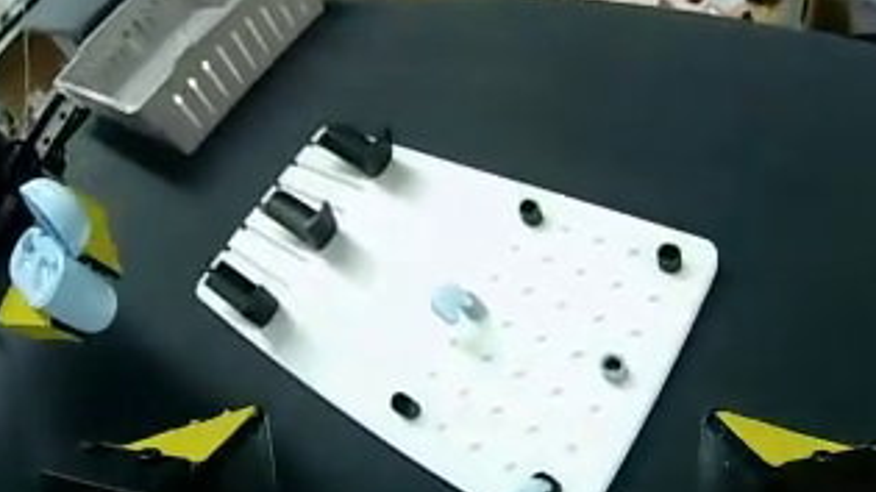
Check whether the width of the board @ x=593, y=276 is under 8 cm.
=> no
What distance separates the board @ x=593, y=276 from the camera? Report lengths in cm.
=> Approximately 28.5 cm.
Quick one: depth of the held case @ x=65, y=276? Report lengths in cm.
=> The held case @ x=65, y=276 sits about 16.4 cm away.
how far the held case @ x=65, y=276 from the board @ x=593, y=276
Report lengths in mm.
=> About 232 mm apart.
